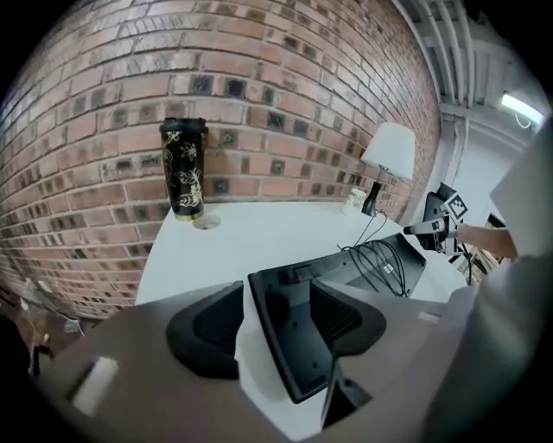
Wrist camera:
Relative to the point at x=221, y=117, how far back does the point at x=360, y=169 sit? In centimeters, please.
=> 27.6
Does the point at x=291, y=150 or the point at x=301, y=192 sit farther from the camera?
=> point at x=301, y=192
I want to know how far the point at x=360, y=169 is from the point at x=220, y=161. In centimeters, please.
=> 57.4
Please determine how far apart the point at x=291, y=150 and the point at x=298, y=120 are. In centimeters, please.
=> 8.6
What is the depth value of the point at x=220, y=161? In centimeters, please.
=> 28.8
does the point at x=298, y=120 sit further than 14 centimeters away from the lens
=> Yes.
Work out how far the point at x=305, y=119 is from the camera's viewpoint. In centimeters, please.
=> 31.5
